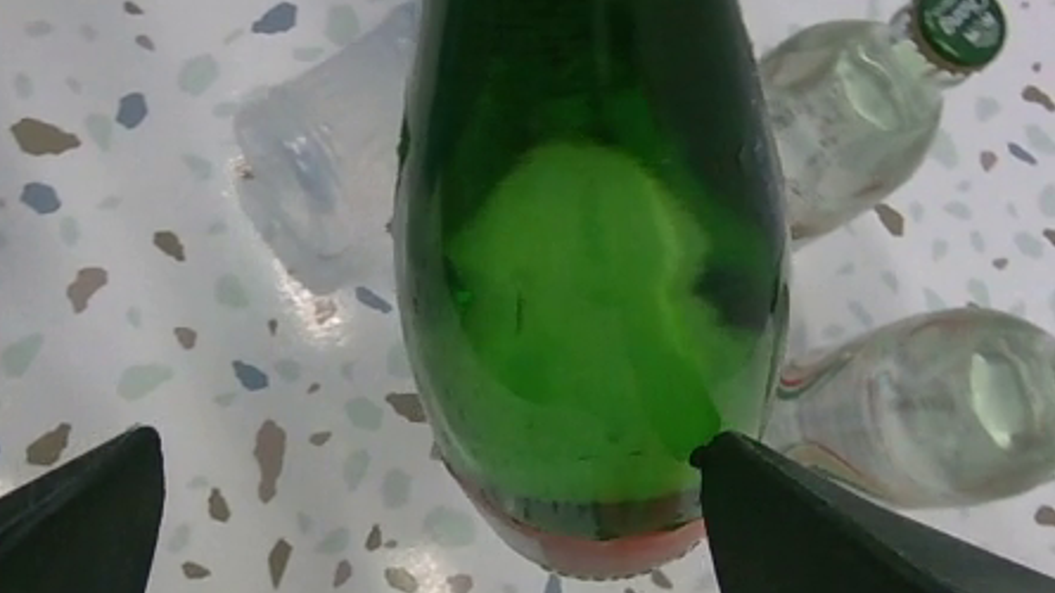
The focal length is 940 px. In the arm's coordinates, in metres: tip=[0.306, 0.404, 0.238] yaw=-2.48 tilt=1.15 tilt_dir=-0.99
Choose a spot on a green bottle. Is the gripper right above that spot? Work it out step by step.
Green bottle: pixel (591, 238)
Going straight down, the gripper lands at: (329, 535)
Gap right in the picture ≈ 0.012 m
Gap up in the picture ≈ 0.020 m
Picture right, in the arm's axes = (cos(yaw), sin(yaw)) = (cos(-2.48), sin(-2.48)) = (-0.789, -0.614)
Picture up, in the arm's axes = (-sin(yaw), cos(yaw)) = (0.614, -0.789)
Move = gap right × picture right + gap up × picture up = 0.012 × (-0.789, -0.614) + 0.020 × (0.614, -0.789) = (0.003, -0.023) m
Goal = tip + move = (0.306, 0.404) + (0.003, -0.023) = (0.309, 0.381) m
Length of the move = √(0.003² + (-0.023)²) = 0.023 m
Lined up (within 0.02 m)? 0.023 ≥ 0.02, so no
